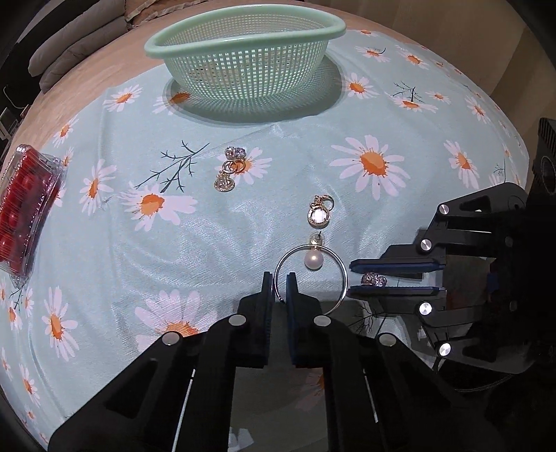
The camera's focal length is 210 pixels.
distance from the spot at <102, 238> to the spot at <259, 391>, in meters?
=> 0.155 m
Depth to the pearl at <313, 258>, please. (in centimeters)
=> 12.6 cm
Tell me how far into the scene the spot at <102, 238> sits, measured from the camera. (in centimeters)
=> 12.5 cm
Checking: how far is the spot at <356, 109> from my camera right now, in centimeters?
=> 18.7 cm
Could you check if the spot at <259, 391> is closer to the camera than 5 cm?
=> No
